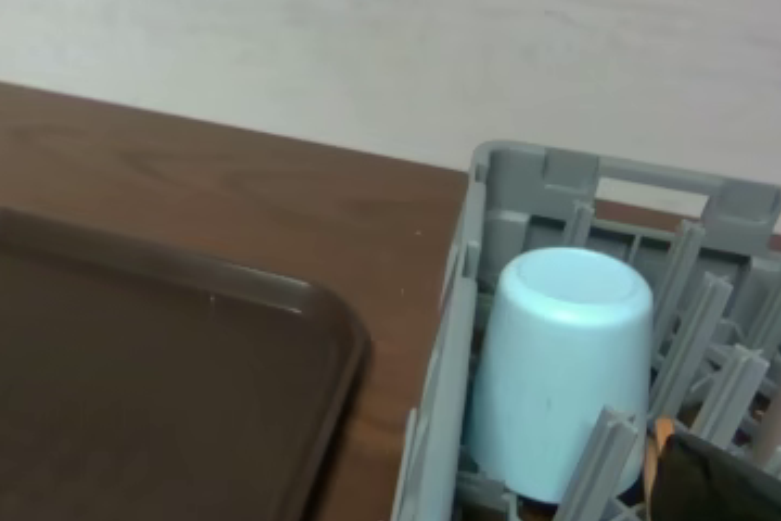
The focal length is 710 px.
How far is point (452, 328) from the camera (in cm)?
24.7
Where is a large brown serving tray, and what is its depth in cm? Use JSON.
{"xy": [42, 396], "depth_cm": 33.9}
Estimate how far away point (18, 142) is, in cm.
59.5
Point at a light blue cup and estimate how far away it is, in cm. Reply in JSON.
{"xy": [558, 365], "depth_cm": 25.9}
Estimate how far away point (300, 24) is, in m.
0.593
